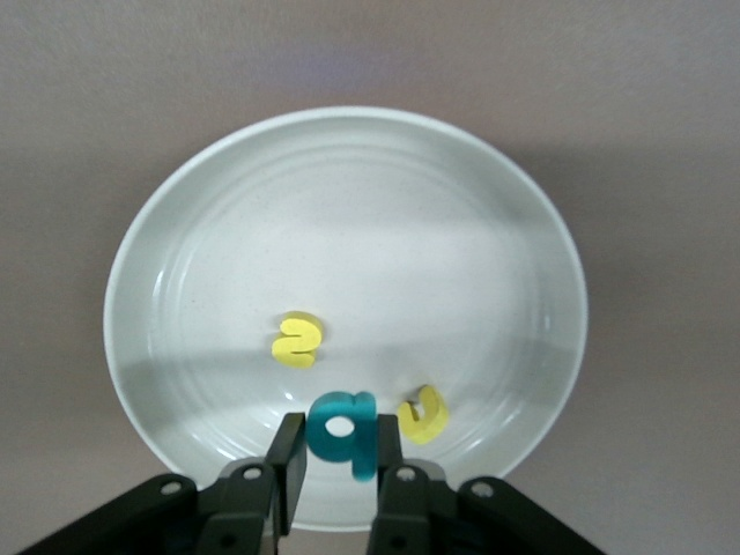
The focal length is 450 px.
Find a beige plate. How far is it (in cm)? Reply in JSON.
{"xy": [347, 186], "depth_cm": 18.1}
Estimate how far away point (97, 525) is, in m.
0.097
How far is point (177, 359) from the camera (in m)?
0.199
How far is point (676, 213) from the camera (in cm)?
20.3
